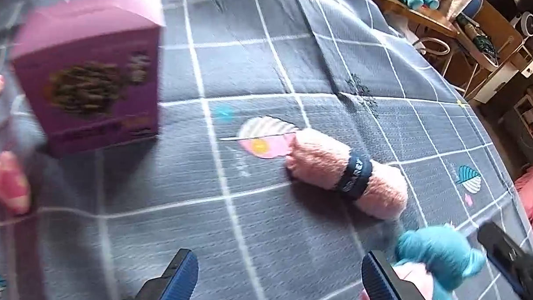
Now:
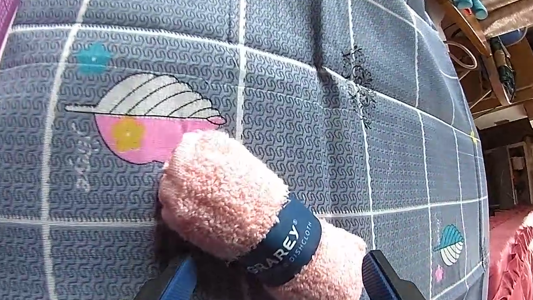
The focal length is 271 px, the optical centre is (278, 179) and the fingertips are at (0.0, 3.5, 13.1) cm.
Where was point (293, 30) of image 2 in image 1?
[315, 77]
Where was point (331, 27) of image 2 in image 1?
[334, 68]
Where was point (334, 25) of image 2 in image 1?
[335, 66]
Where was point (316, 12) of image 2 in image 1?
[323, 62]
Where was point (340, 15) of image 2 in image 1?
[336, 58]
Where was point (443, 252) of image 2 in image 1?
[465, 184]
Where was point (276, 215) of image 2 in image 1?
[348, 154]
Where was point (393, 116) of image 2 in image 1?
[391, 107]
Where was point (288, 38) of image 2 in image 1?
[315, 82]
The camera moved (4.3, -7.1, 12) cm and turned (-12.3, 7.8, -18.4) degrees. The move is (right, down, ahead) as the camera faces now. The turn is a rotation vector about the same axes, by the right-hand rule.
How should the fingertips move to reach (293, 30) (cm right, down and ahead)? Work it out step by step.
Same point in image 1: (315, 77)
Lens distortion: too large to triangulate
Depth by eye: about 18.0 cm
Right of the camera: about 1.1 cm
Down from the camera: about -11.1 cm
From the fingertips = (right, down, depth) - fingertips = (1.1, -11.1, 18.0) - (0.0, 3.5, 13.1) = (1.1, -14.6, 4.9) cm
Between the fingers? no
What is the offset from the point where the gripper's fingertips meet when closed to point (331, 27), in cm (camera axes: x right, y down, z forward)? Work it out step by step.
Same point in image 1: (334, 68)
Lens distortion: too large to triangulate
Depth by eye: about 19.2 cm
Right of the camera: about 4.3 cm
Down from the camera: about -12.3 cm
From the fingertips = (right, down, depth) - fingertips = (4.3, -12.3, 19.2) - (0.0, 3.5, 13.1) = (4.3, -15.8, 6.1) cm
Between the fingers? no
